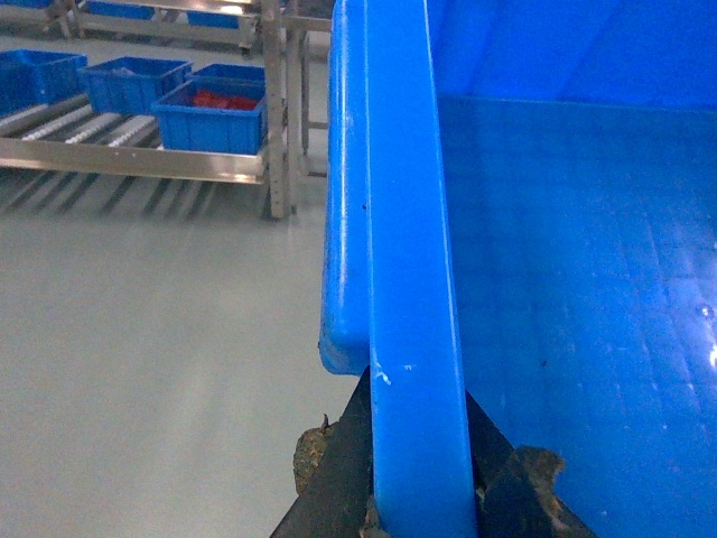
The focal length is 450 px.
<question>What's the camera's distance to the point at 435,124? [cm] Return JSON.</question>
<answer>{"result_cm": 8.8}</answer>
<question>Compared with the point at 582,448, is the point at 653,225 closer to the camera? Return JSON.</question>
<answer>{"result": false}</answer>
<question>Which is the more distant of the point at 496,293 and the point at 524,428? Return JSON.</question>
<answer>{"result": "point at 496,293"}</answer>
<question>From the camera's point of view, is the point at 547,277 or the point at 413,243 farther away? Return JSON.</question>
<answer>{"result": "point at 547,277"}</answer>
<question>Please give distance of the point at 435,124 from the point at 582,448. [cm] Return JSON.</question>
<answer>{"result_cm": 19.5}</answer>
